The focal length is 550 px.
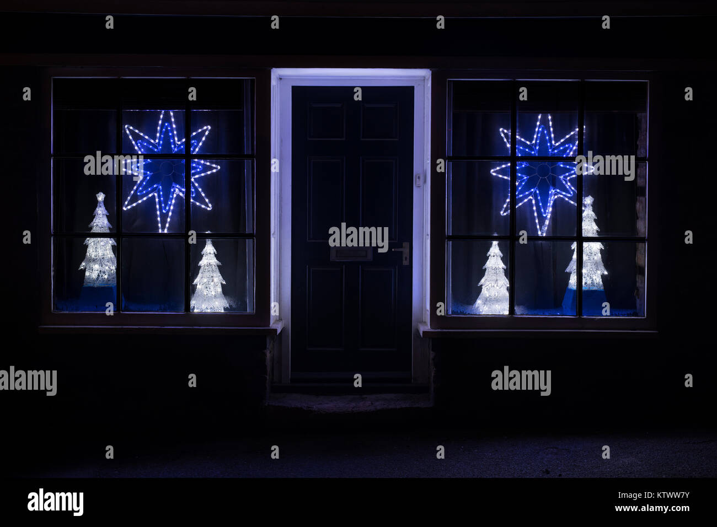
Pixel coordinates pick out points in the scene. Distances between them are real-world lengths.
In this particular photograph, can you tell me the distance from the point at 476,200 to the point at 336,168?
3.99 feet

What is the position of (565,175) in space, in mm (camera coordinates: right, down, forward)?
(1653, -709, 4406)

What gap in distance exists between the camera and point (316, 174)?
15.6ft

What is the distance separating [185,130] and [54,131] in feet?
3.32

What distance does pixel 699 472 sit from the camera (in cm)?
362

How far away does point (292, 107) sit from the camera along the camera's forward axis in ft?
15.4

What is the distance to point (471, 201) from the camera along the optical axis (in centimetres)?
444

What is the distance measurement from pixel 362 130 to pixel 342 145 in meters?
0.21

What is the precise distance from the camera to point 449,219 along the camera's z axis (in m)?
4.41

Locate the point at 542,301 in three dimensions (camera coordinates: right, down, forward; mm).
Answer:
(1486, 304, 4434)

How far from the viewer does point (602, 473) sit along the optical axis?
3625 millimetres

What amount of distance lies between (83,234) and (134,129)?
3.03 ft

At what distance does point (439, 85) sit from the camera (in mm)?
4309

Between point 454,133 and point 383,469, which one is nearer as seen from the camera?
point 383,469

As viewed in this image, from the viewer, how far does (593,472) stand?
365 centimetres

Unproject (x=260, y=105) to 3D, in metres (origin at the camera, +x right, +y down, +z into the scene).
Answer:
(-0.77, -1.24, 4.31)

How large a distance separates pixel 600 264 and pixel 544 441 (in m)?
1.47

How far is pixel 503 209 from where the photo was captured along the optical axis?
14.5ft

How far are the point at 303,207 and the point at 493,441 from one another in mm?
2432
